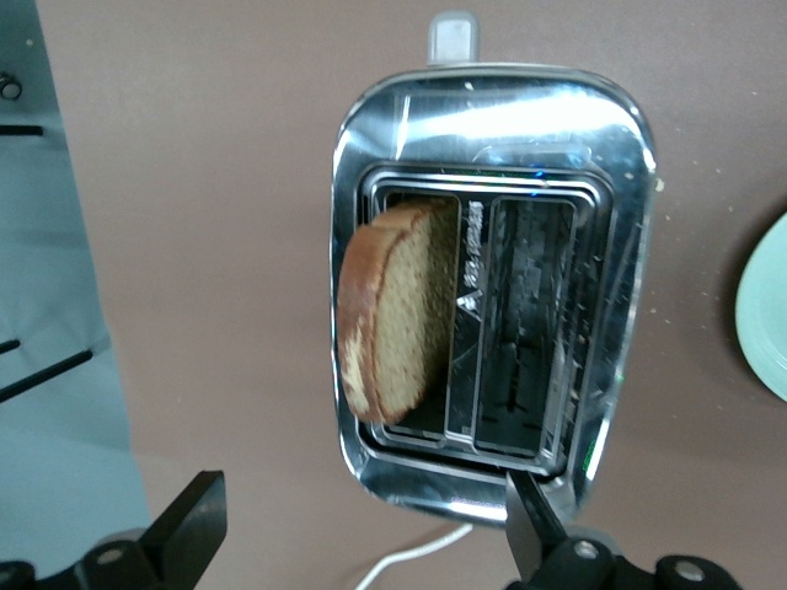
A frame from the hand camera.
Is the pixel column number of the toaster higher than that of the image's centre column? Yes.
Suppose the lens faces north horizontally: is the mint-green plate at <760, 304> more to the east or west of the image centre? East.
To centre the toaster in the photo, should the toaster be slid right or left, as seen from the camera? Left.
